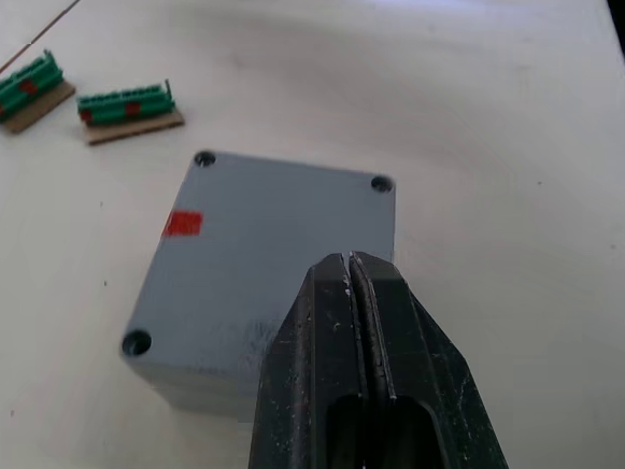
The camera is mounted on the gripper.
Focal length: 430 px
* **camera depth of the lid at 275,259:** 5.0 in.
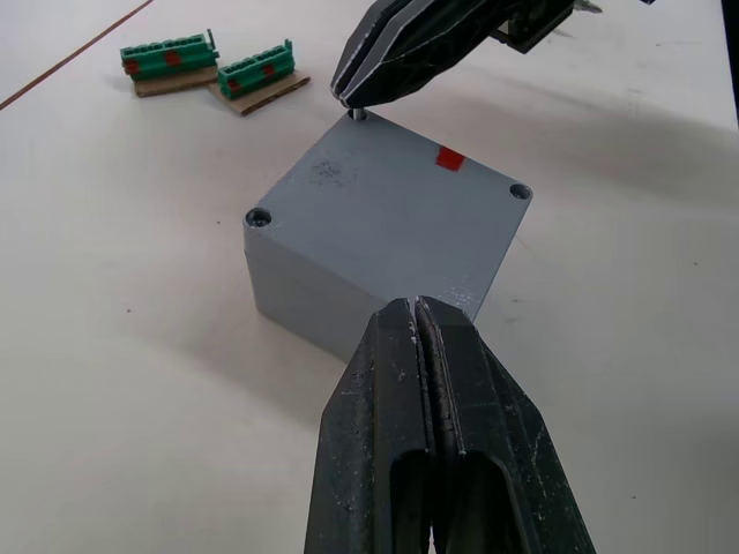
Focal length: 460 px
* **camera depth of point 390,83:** 6.3 in.
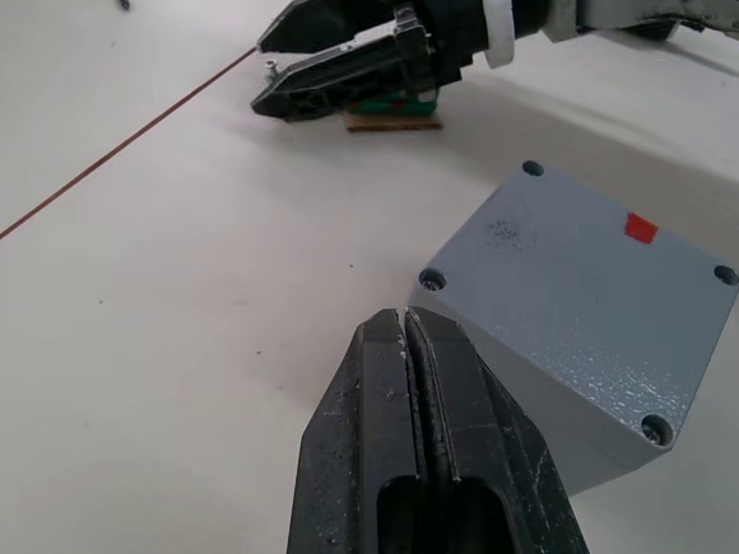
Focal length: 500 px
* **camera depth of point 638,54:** 13.3 in.
